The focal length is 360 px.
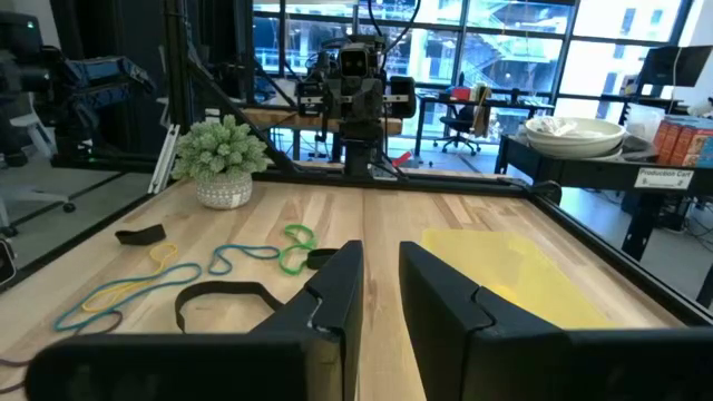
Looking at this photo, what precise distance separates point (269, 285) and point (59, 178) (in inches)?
134.46

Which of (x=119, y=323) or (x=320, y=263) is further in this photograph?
(x=320, y=263)

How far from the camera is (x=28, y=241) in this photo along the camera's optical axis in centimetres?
204.8

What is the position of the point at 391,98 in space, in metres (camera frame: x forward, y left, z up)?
(0.577, -0.058, 0.159)

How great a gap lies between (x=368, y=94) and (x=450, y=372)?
1.749 feet

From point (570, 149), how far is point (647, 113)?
521mm

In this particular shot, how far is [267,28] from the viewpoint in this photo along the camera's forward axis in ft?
12.226

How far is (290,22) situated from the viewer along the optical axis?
12.627ft

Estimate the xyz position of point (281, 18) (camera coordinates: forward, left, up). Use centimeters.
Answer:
(369.1, 75.3, 183.9)

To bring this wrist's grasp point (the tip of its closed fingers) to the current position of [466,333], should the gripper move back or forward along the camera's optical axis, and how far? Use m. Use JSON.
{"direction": "back", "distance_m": 0.046}

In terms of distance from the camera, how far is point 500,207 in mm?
704

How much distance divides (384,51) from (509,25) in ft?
14.365

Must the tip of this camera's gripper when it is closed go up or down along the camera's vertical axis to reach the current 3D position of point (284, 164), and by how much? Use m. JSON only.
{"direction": "up", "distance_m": 0.091}

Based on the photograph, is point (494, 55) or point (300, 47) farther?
point (494, 55)

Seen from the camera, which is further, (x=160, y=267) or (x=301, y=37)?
(x=301, y=37)

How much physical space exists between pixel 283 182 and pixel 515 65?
4.425m

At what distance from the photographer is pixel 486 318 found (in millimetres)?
64

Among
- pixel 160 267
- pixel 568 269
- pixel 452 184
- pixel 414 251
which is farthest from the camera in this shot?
pixel 452 184

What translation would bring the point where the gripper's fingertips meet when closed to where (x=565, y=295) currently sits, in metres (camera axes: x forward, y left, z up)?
(0.253, -0.201, -0.079)

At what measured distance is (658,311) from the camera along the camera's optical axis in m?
0.413

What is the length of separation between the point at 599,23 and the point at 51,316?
17.614ft

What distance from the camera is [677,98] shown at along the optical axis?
10.204ft

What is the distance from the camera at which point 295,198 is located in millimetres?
674

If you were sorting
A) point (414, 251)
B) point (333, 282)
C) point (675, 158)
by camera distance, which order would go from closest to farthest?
point (333, 282), point (414, 251), point (675, 158)

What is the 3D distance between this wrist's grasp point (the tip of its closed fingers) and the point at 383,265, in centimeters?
37.0

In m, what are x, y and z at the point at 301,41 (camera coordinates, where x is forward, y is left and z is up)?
(3.912, 0.580, 1.692)

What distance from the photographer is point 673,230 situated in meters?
2.750
